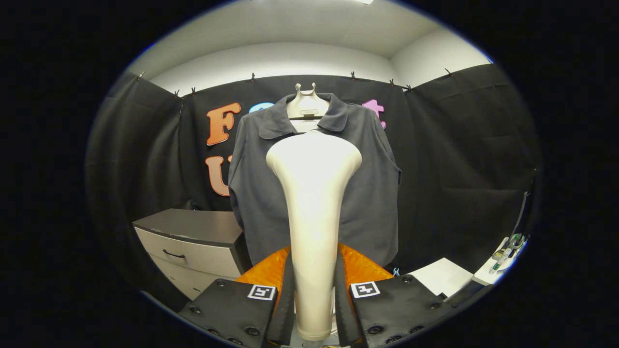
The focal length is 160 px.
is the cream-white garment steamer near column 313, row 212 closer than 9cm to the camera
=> No.
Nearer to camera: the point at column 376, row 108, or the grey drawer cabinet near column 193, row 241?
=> grey drawer cabinet near column 193, row 241
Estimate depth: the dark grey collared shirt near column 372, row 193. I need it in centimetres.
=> 39.7
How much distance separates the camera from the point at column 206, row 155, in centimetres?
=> 102.7
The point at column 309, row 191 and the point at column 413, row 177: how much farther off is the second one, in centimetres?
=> 94.9
